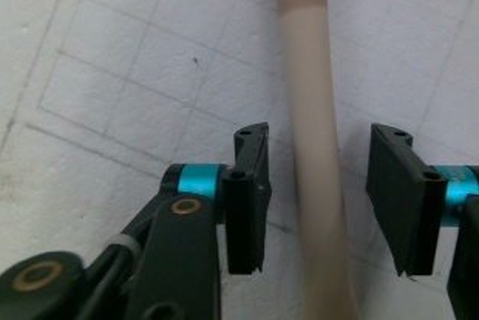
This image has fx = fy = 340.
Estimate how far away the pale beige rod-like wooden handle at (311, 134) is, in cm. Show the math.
Actual size ≈ 1.2 cm
Endpoints: (293, 136), (336, 132)
Size in the image = √((336 - 293)² + (136 - 132)²) = 43 px
Distance = focal length · actual size / size in the image = 340 · 1.2 / 43 = 9.5 cm
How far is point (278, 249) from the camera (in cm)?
11.2
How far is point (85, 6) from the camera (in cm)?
11.1
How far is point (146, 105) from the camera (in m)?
0.11
